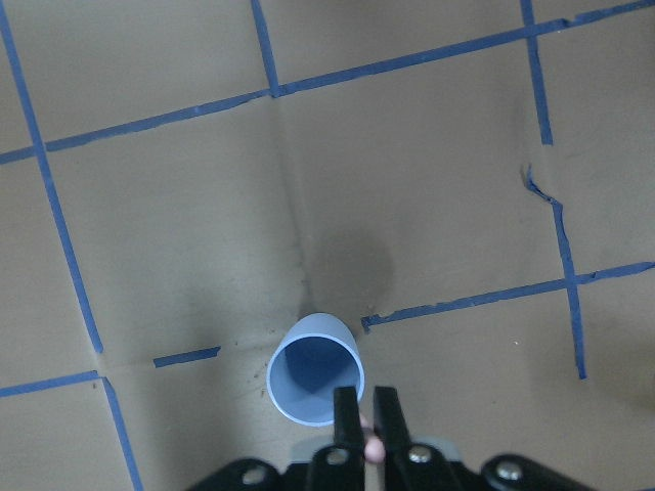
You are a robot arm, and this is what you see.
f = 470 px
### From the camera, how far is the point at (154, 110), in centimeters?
45.7 cm

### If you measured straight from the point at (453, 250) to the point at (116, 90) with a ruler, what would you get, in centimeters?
36.2 cm

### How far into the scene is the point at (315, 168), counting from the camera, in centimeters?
45.7 cm

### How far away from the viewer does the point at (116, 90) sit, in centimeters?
45.6 cm

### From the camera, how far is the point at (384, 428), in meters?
0.132 m

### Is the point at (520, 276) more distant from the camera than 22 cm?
yes

